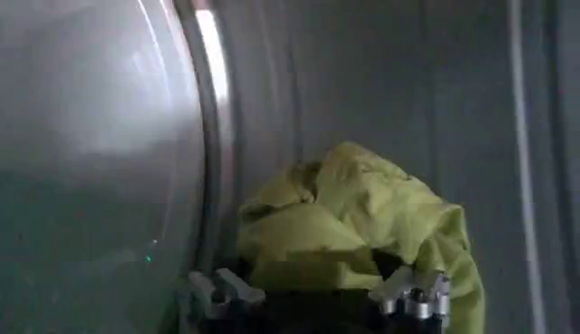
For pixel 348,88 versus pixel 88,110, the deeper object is pixel 348,88.
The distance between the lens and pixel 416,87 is 0.232 m.
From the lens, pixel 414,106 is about 0.233 m away.
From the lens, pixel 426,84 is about 0.232 m away.
